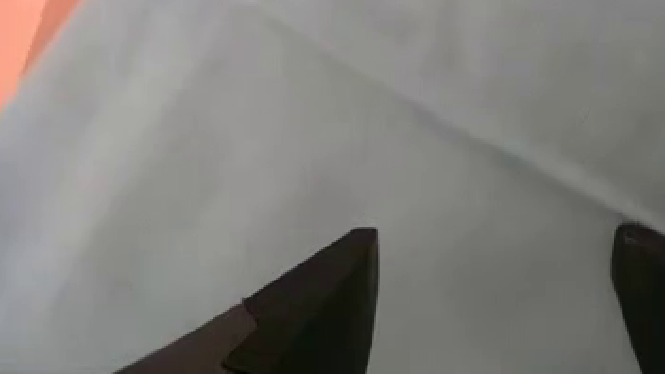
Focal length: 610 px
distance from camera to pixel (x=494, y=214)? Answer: around 125 mm
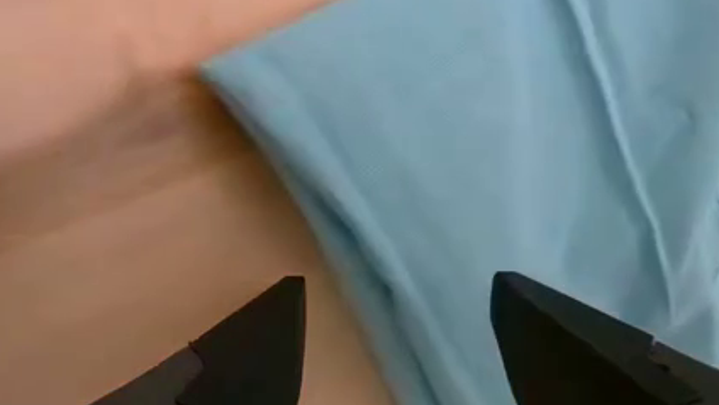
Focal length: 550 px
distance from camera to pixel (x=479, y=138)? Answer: around 160 mm
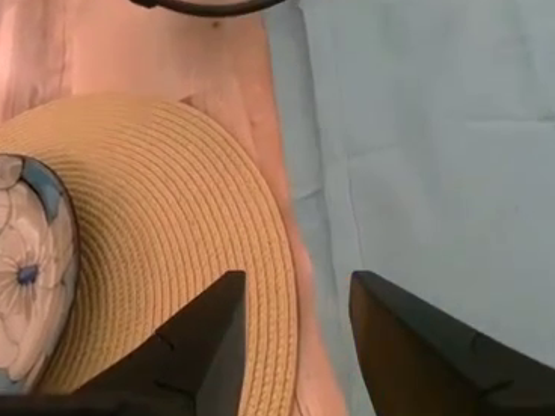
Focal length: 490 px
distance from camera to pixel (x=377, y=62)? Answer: around 294 mm
